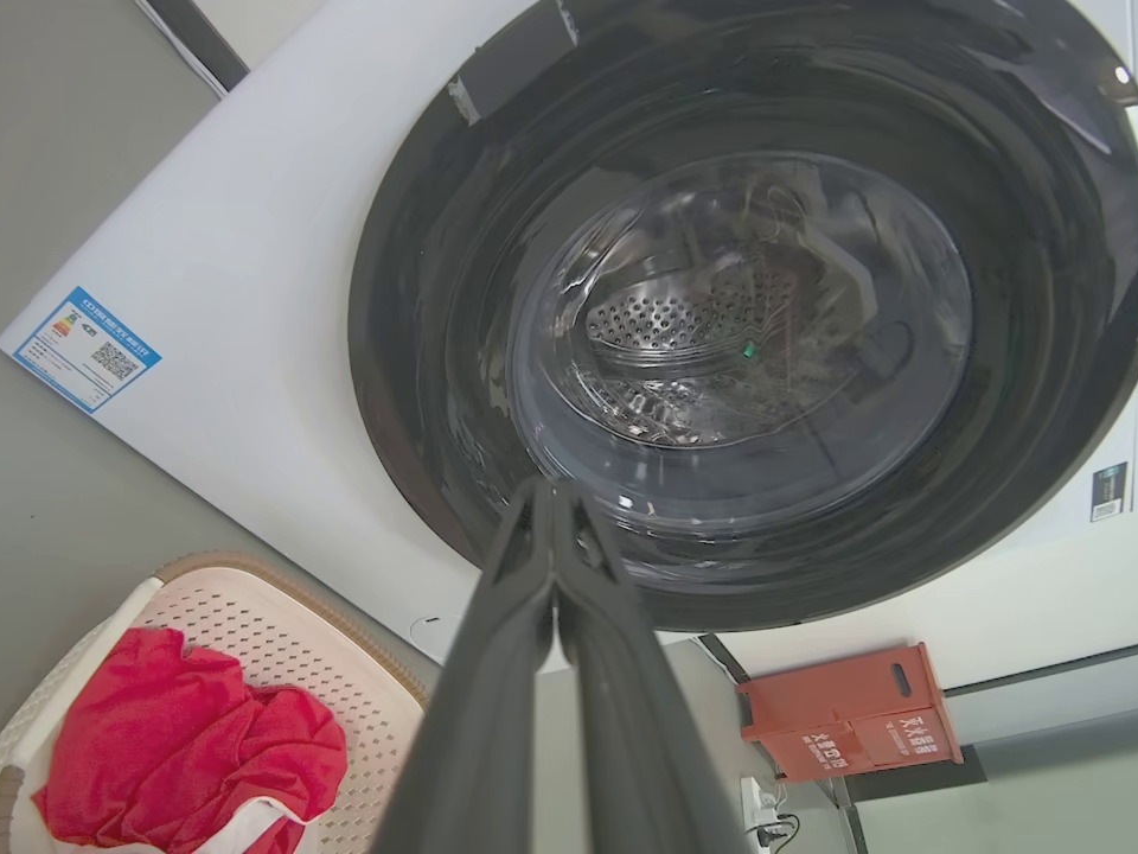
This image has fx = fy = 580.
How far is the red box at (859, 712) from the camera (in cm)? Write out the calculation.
Real size ≈ 44.6 cm
Edge pixels: (743, 727), (944, 702)
Apparent size = √((944 - 743)² + (727 - 702)²) = 203 px
Distance = focal length × real size / apparent size = 580 × 44.6 / 203 = 127.4 cm
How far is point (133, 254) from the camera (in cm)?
36.6
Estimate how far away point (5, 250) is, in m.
0.478
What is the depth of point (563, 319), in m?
0.384
